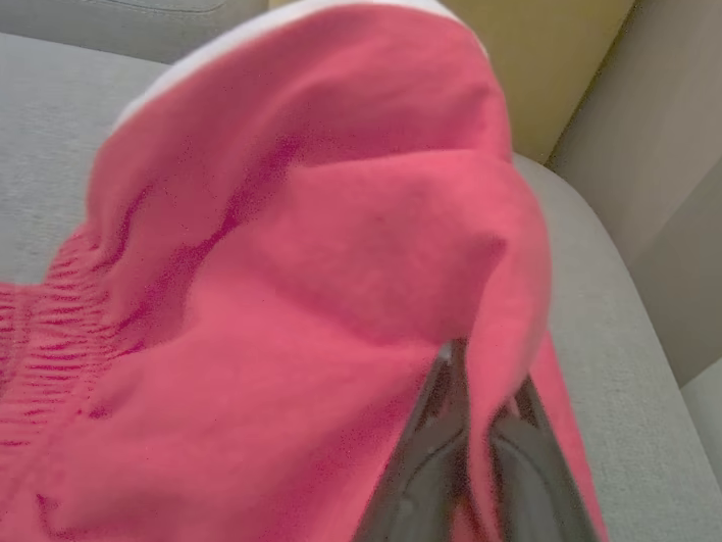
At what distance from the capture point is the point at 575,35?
0.43 meters

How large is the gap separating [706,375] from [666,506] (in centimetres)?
40.8

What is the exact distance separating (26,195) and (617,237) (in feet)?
1.40

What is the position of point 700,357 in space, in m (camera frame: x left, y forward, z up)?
(-0.399, 0.524, -0.101)

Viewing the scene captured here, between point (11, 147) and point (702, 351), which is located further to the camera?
point (702, 351)

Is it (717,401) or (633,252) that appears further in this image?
(717,401)

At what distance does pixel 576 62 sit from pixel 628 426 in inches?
13.32

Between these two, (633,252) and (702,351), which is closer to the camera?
(633,252)

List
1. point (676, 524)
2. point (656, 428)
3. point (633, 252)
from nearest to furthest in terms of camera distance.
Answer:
point (676, 524), point (656, 428), point (633, 252)

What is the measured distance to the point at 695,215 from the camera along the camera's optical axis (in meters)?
0.38

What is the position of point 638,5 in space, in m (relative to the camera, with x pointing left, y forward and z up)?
(-0.259, 0.448, 0.253)

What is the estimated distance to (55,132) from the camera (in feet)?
1.00

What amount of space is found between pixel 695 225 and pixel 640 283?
7.3 cm

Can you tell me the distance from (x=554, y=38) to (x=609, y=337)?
27.3cm

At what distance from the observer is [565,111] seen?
48.3cm

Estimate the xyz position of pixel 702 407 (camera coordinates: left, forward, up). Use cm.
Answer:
(-41.9, 54.1, -16.8)

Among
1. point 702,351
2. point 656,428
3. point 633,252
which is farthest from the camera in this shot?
point 702,351

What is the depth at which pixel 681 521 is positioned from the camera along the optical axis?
0.23 m

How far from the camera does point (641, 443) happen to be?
262 millimetres

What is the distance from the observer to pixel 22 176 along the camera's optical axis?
27.6 cm

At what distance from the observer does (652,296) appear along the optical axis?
44.2 cm

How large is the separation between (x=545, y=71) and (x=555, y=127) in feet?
0.21

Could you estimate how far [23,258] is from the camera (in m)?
0.24
